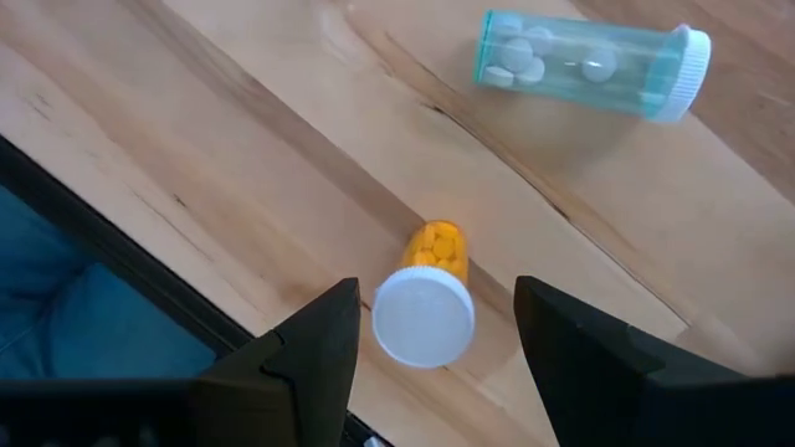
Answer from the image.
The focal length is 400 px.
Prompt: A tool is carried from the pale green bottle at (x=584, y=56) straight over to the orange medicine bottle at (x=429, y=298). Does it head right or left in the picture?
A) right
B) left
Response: B

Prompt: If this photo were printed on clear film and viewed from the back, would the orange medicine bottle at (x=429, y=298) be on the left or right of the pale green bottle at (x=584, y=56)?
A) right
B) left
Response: A

